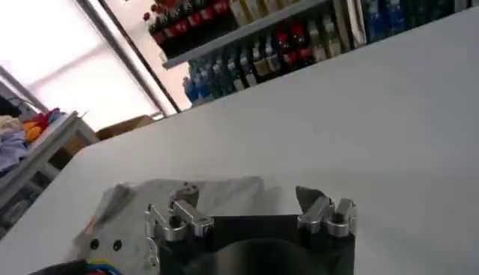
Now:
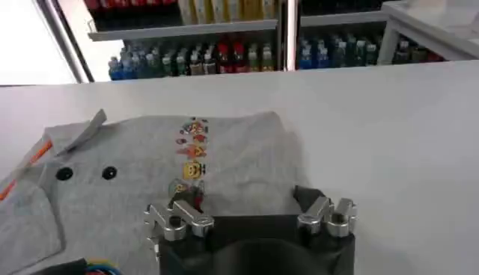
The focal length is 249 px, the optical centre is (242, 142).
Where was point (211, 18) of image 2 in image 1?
[264, 11]
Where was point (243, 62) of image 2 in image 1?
[306, 43]
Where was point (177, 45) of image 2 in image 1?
[236, 48]
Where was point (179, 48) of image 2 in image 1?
[240, 50]
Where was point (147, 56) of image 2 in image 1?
[214, 67]
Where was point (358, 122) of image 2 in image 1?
out of view
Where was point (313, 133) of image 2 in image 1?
[447, 100]
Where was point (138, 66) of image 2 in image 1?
[207, 79]
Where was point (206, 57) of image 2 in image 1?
[267, 50]
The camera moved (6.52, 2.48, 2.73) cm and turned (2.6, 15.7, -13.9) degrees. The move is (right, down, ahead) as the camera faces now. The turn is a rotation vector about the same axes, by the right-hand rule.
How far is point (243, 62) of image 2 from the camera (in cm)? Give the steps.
In image 1: (306, 43)
Lens distortion: small
With the camera's turn undone = (306, 43) rotated by (-2.6, -15.7, 13.9) degrees = (256, 69)
Parallax in x = 256 - 243 = 13 px
Pixels from centre = 256 - 242 = 14 px
Depth = (focal length × move right - pixels from centre × move ahead) / parallax = (249 × 6.52 - 14 × 2.73) / 13 = (1623.48 - 38.22) / 13 = 1585.26 / 13 = 121.9 cm
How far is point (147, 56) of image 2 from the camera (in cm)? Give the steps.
In image 1: (214, 67)
Lens distortion: small
With the camera's turn undone = (214, 67) rotated by (-2.6, -15.7, 13.9) degrees = (162, 62)
Parallax in x = 162 - 147 = 15 px
Pixels from centre = 162 - 242 = -80 px
Depth = (focal length × move right - pixels from centre × move ahead) / parallax = (249 × 6.52 - (-80) × 2.73) / 15 = (1623.48 - (-218.4)) / 15 = 1841.88 / 15 = 122.8 cm
